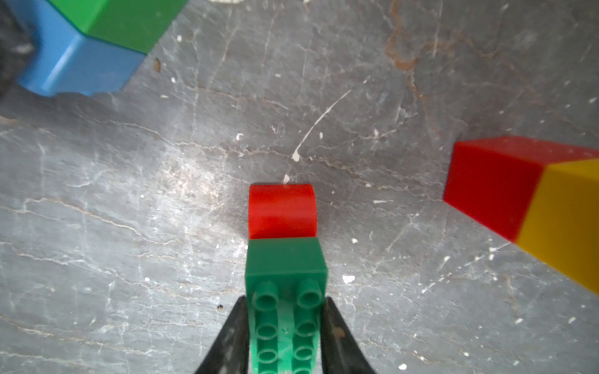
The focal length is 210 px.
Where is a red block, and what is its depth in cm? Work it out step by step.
Position in the image: (281, 216)
Opposite edges: (248, 212), (316, 209)
Apparent span = √((316 − 248)² + (212 − 209)²) = 68 px
Real span ≈ 3.2 cm
Distance from the camera = focal length × real span ÷ apparent span = 210 × 3.2 ÷ 68 = 9.9 cm
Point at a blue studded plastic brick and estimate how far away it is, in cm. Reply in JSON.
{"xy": [75, 63], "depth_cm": 5.9}
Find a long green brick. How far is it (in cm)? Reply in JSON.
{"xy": [285, 266], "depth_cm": 8.4}
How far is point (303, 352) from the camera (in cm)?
9.4
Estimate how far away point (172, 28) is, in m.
0.080
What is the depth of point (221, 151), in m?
0.099
